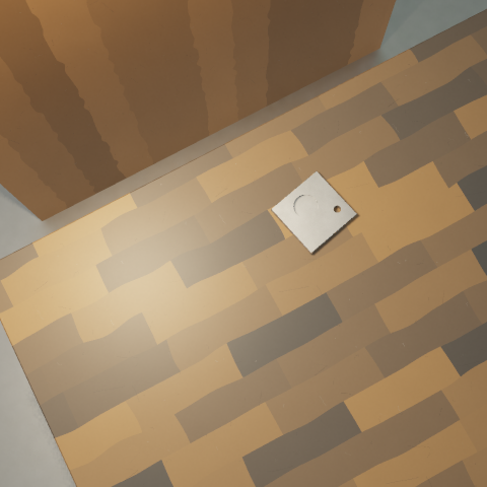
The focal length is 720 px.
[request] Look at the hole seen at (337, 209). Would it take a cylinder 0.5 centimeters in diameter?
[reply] yes
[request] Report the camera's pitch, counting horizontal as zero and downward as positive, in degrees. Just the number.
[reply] 77
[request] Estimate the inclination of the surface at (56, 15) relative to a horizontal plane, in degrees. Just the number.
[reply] 90
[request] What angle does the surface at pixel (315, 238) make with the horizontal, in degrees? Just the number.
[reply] 0
